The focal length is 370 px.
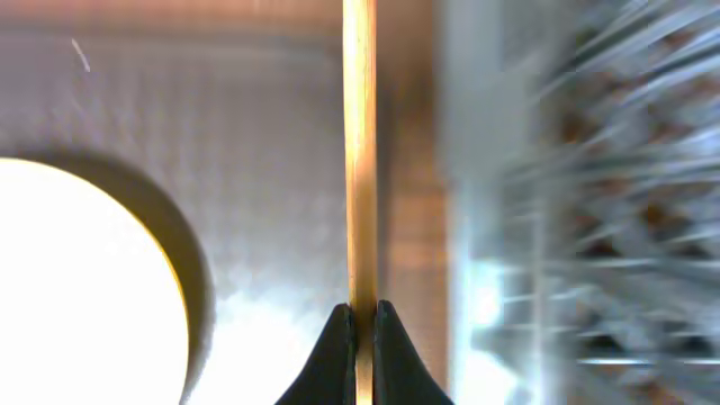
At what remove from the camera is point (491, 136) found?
7.94 inches

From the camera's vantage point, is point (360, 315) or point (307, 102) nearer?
point (360, 315)

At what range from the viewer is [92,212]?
0.655ft

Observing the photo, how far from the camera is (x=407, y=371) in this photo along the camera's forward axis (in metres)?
0.06

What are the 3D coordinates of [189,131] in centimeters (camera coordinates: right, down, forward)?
(-9.5, -4.0, 20.6)

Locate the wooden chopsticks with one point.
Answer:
(360, 158)

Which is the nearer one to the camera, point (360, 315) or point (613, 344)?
point (360, 315)

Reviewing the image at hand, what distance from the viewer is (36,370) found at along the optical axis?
0.21 m

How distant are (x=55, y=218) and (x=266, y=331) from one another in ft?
0.44

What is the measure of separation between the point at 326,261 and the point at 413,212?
0.06 metres

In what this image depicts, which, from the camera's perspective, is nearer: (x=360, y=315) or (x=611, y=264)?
(x=360, y=315)

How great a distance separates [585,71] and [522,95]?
0.125ft

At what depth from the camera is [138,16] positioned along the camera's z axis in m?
0.20

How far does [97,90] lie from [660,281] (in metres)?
0.33

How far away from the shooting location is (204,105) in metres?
0.21

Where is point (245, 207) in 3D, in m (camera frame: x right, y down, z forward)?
(-0.063, 0.004, 0.208)

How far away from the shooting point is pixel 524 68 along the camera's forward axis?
0.659ft

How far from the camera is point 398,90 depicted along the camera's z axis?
0.689ft
